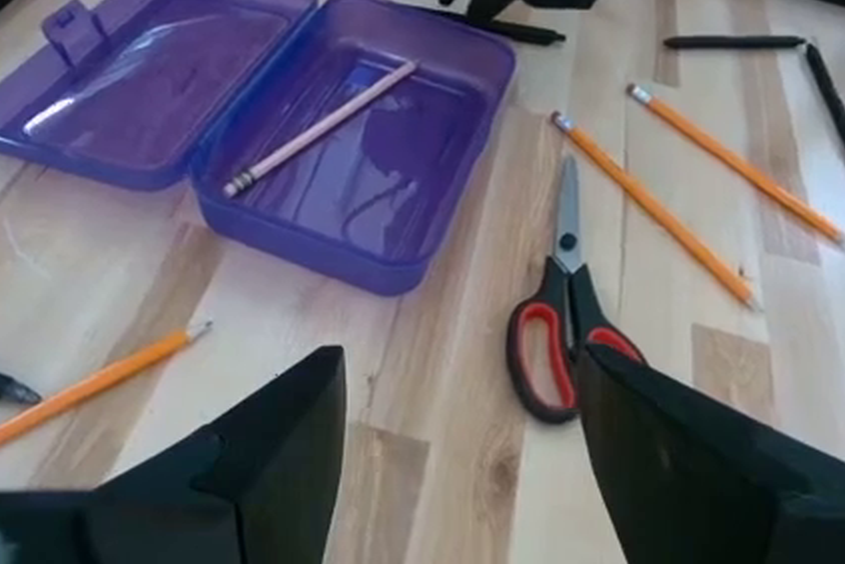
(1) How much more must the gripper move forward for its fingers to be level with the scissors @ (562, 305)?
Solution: Ignoring sideways offset, the scissors @ (562, 305) is ahead of the fingertips along the gripper's axis by 23.0 cm.
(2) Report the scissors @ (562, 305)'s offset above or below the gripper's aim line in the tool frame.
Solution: The TCP, moving up or down in the gripper frame to center on the scissors @ (562, 305), needs to go 8.8 cm down.
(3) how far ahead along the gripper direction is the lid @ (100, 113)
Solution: Counting only the direction the gripper points, the lid @ (100, 113) is ahead of the jaw tips by 31.0 cm.
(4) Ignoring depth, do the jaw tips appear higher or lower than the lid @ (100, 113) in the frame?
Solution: The jaw tips are lower in the frame.
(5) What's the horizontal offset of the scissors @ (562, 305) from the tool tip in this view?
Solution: With respect to the gripper tips, the lateral displacement of the scissors @ (562, 305) is 7.3 cm right.
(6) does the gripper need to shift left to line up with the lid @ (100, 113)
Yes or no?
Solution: yes
